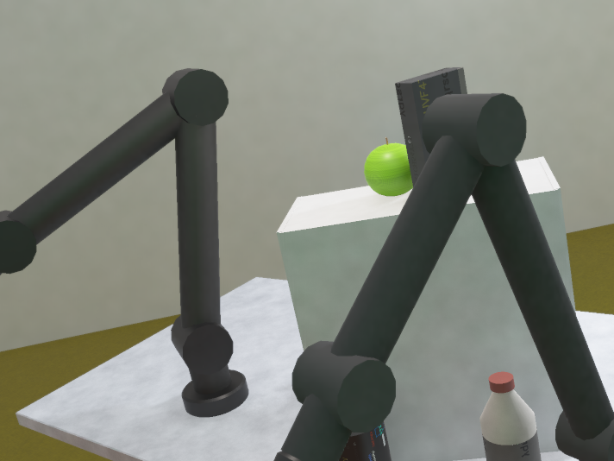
Distance of the bottle near [510, 438] from the lens?
That's 0.995 m.

How far are the surface at [282, 283] and the bottle near [510, 438] from each other?
About 1.105 m, straight-line.

So which is further, the surface at [365, 317] or the surface at [230, 426]?
The surface at [230, 426] is the farther one.

What's the distance to the surface at [494, 232] from the camera position?
Its depth is about 0.742 m.

